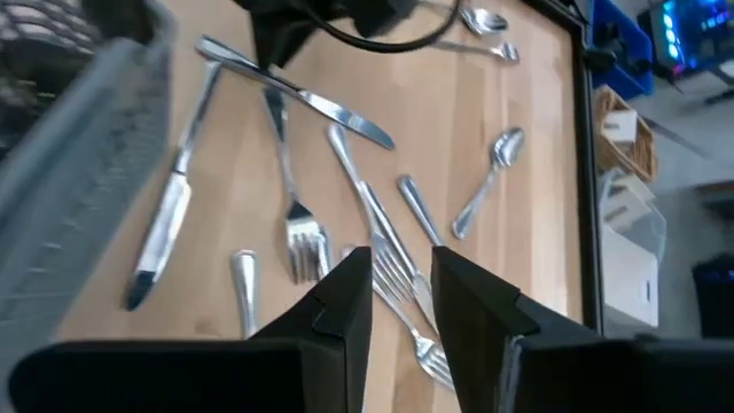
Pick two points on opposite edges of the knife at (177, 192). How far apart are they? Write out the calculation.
Actual size ≈ 21.8 cm
Endpoints: (138, 307), (221, 64)
Size in the image = √((221 - 138)² + (307 - 64)²) = 257 px
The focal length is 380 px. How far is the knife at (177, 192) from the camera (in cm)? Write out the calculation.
Depth = focal length · actual size / size in the image = 380 · 21.8 / 257 = 32.2 cm
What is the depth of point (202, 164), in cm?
31.8
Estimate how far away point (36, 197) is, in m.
0.124
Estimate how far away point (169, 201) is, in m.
0.298
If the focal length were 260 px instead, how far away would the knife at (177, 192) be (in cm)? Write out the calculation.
Depth = focal length · actual size / size in the image = 260 · 21.8 / 257 = 22.1 cm
